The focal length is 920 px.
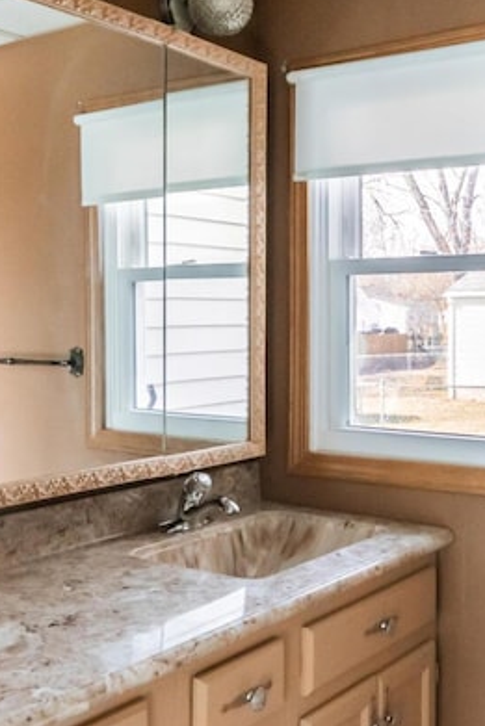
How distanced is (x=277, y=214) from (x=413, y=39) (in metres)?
0.57

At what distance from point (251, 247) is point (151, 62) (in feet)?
1.80

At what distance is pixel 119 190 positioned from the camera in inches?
84.0

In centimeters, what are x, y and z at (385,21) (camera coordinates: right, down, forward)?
(36, -86, 236)

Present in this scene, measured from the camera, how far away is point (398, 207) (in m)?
2.40

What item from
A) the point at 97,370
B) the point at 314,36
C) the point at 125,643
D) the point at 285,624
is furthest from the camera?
the point at 314,36

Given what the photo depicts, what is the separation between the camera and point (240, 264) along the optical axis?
2.48 m

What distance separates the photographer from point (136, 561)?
6.44 feet

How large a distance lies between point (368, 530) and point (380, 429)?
0.94ft

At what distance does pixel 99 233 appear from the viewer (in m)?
2.08

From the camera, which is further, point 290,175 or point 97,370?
point 290,175

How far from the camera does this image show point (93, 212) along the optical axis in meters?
2.07

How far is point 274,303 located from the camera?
8.44 feet

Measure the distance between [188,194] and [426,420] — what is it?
829mm

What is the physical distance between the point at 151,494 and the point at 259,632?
694mm

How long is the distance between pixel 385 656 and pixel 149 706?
78cm

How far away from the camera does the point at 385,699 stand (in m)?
2.02

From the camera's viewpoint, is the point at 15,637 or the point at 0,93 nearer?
the point at 15,637

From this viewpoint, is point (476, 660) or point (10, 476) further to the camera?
point (476, 660)

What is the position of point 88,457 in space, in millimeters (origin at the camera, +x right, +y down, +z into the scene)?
(-340, 212, 2043)

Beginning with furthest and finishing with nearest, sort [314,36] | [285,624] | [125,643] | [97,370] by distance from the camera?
1. [314,36]
2. [97,370]
3. [285,624]
4. [125,643]

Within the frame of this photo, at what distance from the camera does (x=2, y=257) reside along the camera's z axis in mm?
1847

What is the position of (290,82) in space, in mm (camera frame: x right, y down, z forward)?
(132, -752, 2517)
